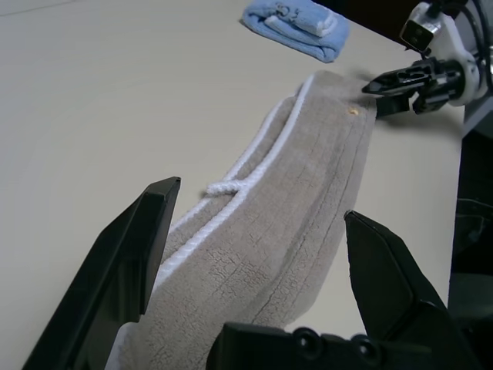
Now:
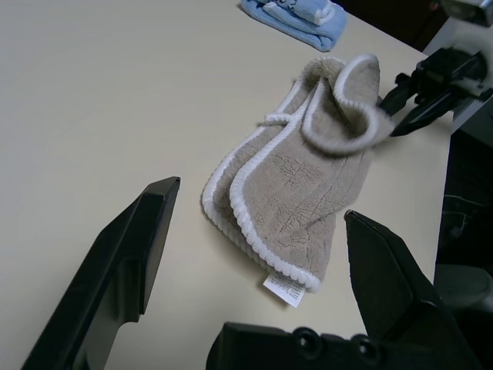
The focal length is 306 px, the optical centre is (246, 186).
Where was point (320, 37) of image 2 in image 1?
[323, 48]
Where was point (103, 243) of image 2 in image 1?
on the gripper
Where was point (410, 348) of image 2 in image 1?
on the gripper
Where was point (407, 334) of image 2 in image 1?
on the gripper
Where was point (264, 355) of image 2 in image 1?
on the gripper
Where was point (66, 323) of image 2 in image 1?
on the gripper
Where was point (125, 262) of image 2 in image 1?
on the gripper
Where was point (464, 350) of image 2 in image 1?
on the gripper
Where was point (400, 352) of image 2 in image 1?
on the gripper
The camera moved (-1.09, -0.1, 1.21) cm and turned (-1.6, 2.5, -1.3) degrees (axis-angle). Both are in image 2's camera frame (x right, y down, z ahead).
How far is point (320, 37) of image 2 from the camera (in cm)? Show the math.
Same point in image 1: (323, 48)
Lens distortion: small
Without the rotation = (323, 48) rotated by (1.6, -2.5, 1.3) degrees = (313, 41)
Shift in x = 313 - 320 = -7 px, too small to triangulate
Depth by eye ≈ 51.1 cm
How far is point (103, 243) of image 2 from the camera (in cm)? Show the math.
Same point in image 1: it moves with the camera, so can't triangulate
Depth by eye ≈ 8.0 cm
